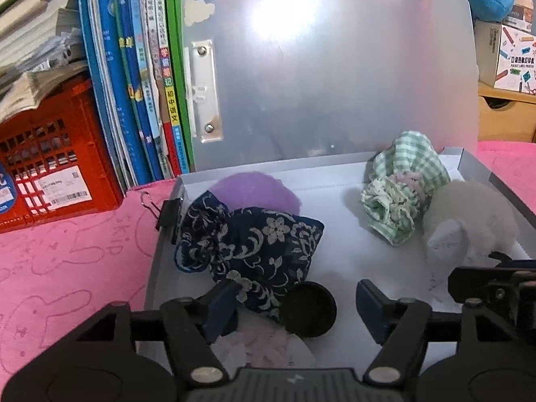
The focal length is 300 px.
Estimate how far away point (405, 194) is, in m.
0.223
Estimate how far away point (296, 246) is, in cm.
19.5
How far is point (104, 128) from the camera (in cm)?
24.6
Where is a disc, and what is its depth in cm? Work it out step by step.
Location: (307, 309)
Edges: (283, 298), (334, 323)
Apparent size = √((334 - 283)² + (323 - 298)²) = 57 px
Real size ≈ 3.3 cm
Depth = focal length · real size / apparent size = 300 · 3.3 / 57 = 17.4 cm
